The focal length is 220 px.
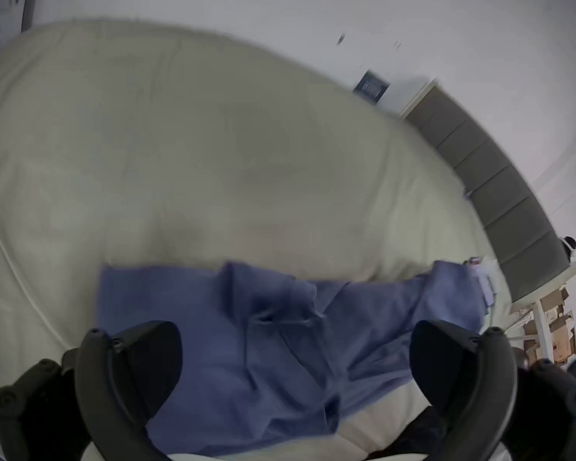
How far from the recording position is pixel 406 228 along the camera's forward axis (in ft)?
1.193

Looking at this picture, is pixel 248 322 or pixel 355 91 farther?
pixel 355 91

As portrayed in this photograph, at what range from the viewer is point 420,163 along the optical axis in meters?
0.678

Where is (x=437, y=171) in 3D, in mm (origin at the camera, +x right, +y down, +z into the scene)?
(625, -242, 749)

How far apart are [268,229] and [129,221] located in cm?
13.2

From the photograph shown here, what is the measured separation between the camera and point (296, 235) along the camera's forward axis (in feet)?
0.766

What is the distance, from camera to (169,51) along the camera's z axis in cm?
33.3

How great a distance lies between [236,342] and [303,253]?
0.112 m

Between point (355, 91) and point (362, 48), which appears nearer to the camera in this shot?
point (362, 48)

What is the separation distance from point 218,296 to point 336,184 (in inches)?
9.46

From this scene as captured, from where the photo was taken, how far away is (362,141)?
48.9cm

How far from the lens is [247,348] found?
0.151 m

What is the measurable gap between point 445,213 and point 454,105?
769 millimetres

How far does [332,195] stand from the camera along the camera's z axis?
300mm

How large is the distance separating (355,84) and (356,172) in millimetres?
868

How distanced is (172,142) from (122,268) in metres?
0.152

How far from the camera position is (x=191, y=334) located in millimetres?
135

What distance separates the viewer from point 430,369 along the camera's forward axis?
6.2 cm

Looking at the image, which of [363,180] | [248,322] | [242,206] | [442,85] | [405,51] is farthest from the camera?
[442,85]

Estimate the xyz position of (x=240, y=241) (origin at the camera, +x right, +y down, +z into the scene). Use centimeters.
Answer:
(-4.4, 1.0, 19.8)

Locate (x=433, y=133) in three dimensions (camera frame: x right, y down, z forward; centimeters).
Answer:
(76.9, -50.8, 91.0)

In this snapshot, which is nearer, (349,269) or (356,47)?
(349,269)

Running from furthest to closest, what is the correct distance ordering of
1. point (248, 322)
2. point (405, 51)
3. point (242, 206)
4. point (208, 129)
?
1. point (405, 51)
2. point (208, 129)
3. point (242, 206)
4. point (248, 322)
